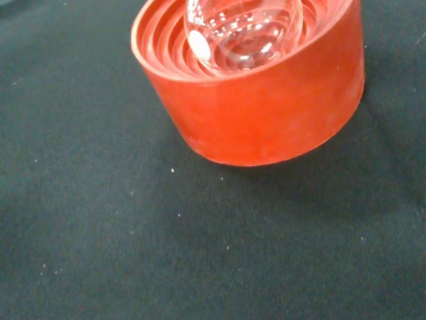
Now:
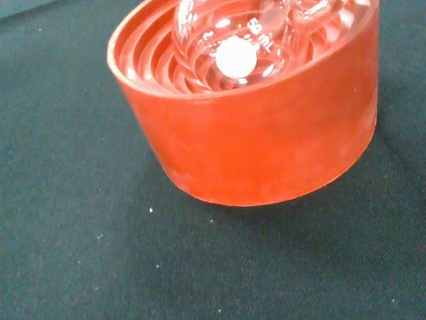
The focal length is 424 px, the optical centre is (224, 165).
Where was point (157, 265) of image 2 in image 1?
[179, 214]
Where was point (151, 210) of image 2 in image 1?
[172, 170]
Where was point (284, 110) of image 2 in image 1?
[276, 89]
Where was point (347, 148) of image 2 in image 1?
[334, 116]
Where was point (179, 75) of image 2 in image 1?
[191, 55]
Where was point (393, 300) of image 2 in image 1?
[362, 238]
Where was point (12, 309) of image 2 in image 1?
[66, 249]
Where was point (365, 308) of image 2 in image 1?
[339, 244]
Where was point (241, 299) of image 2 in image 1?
[245, 239]
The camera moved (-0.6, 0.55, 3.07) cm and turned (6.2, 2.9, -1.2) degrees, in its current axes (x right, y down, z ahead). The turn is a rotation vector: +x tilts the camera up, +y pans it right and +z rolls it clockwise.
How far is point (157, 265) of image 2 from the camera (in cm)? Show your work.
Match in image 1: (179, 214)
Lens distortion: small
With the camera's turn undone = (179, 214) rotated by (-6.2, -2.9, 1.2) degrees = (155, 261)
Parallax in y = 261 - 265 = -4 px, too small to triangulate
Depth: about 14.2 cm
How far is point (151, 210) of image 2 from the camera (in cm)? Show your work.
Match in image 1: (172, 170)
Lens distortion: small
With the camera's turn undone = (172, 170) rotated by (-6.2, -2.9, 1.2) degrees = (149, 215)
Parallax in y = 215 - 210 = 5 px, too small to triangulate
Depth: about 16.1 cm
